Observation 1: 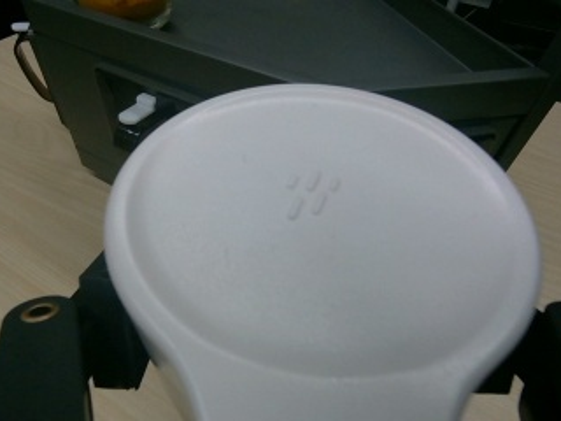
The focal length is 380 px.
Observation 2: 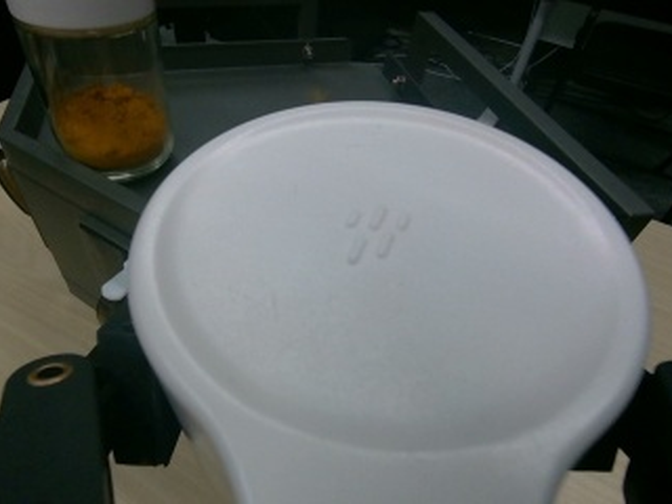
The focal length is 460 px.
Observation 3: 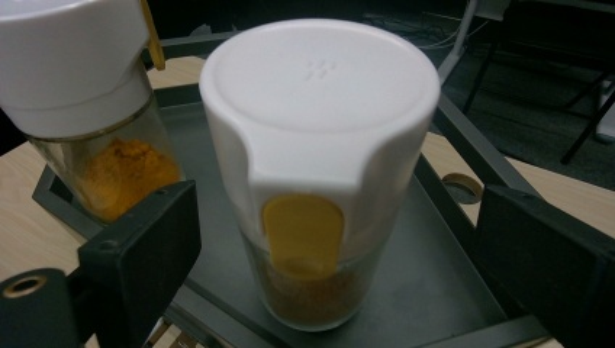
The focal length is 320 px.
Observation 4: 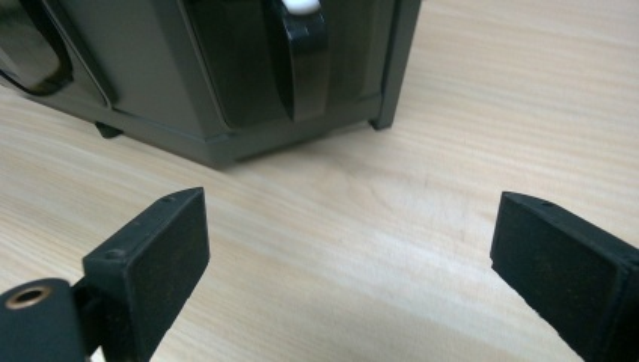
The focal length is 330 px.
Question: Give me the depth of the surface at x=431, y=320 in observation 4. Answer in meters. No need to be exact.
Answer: 0.11 meters

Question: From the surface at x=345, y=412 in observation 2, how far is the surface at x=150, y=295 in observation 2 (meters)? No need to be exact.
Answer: 0.03 meters

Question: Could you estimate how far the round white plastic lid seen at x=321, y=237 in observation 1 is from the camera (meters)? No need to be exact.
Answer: 0.07 meters

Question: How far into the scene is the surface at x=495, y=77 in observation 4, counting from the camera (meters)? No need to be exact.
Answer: 0.19 meters

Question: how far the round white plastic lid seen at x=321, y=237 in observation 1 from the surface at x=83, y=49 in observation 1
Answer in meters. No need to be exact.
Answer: 0.21 meters

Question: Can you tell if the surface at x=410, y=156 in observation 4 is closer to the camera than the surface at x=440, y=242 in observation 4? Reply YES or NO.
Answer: NO

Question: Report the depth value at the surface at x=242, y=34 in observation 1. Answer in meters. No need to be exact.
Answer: 0.24 meters

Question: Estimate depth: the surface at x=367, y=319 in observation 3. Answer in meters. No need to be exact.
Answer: 0.16 meters

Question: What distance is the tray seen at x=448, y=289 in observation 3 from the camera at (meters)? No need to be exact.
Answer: 0.17 meters

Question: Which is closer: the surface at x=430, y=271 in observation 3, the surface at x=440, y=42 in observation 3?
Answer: the surface at x=430, y=271 in observation 3

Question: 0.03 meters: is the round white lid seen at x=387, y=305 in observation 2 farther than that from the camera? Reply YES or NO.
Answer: YES

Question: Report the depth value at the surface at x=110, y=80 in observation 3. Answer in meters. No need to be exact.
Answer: 0.13 meters

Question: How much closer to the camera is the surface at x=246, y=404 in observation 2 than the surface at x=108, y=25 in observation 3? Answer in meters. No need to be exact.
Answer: 0.06 meters

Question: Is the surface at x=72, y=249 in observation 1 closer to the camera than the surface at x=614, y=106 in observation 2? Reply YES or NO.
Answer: YES

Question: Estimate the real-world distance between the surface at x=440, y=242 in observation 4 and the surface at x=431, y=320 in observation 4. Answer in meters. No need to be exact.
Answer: 0.03 meters

